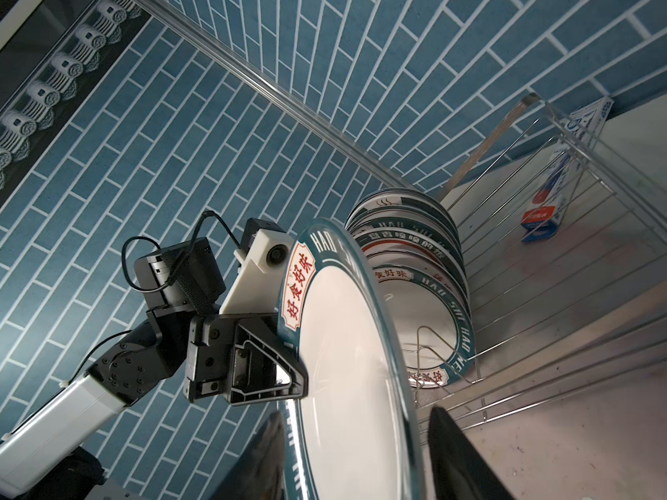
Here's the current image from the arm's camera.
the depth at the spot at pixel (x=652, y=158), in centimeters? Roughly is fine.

27

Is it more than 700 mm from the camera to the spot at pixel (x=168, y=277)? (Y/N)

N

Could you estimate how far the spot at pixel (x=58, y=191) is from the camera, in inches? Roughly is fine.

27

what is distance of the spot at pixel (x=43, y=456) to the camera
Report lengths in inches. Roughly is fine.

12

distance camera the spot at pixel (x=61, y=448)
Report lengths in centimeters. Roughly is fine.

31

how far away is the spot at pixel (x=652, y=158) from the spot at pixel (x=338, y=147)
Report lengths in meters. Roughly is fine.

0.64

